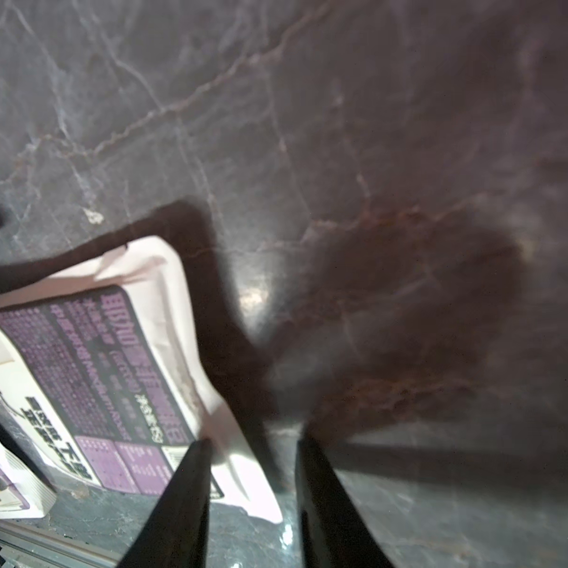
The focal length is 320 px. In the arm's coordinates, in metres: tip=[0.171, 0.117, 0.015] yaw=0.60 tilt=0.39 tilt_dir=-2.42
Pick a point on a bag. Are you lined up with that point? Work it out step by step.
Bag: at (82, 346)
Going straight down, the gripper lands at: (252, 454)
Gap right in the picture ≈ -0.049 m
Gap up in the picture ≈ 0.031 m
Picture right, in the arm's axes = (cos(yaw), sin(yaw)) = (cos(0.60), sin(0.60)) = (0.825, 0.565)
Picture up, in the arm's axes = (-sin(yaw), cos(yaw)) = (-0.565, 0.825)
Move = gap right × picture right + gap up × picture up = -0.049 × (0.825, 0.565) + 0.031 × (-0.565, 0.825) = (-0.058, -0.002) m
Target = tip + move = (0.171, 0.117) + (-0.058, -0.002) = (0.113, 0.115) m
Distance to move = √((-0.058)² + (-0.002)²) = 0.058 m
Lined up (within 0.02 m)? 0.058 ≥ 0.02, so no
